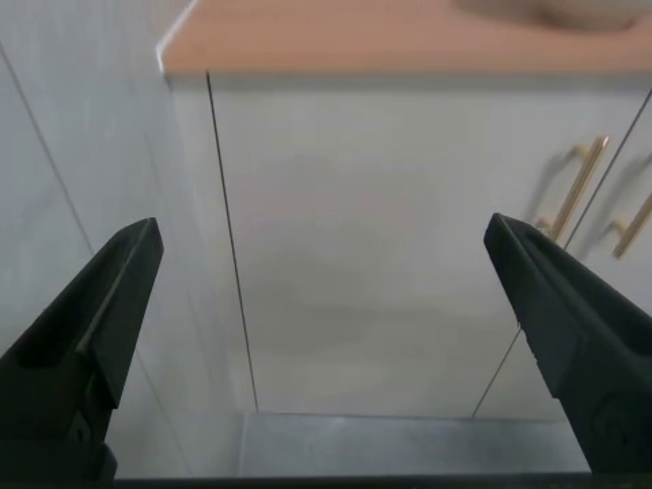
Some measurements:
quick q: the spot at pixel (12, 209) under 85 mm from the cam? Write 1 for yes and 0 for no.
0
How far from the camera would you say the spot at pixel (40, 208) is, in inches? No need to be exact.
8 in
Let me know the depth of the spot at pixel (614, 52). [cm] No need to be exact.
37 cm
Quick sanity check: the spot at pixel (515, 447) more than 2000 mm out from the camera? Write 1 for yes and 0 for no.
0
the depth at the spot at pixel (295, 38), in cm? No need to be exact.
36 cm
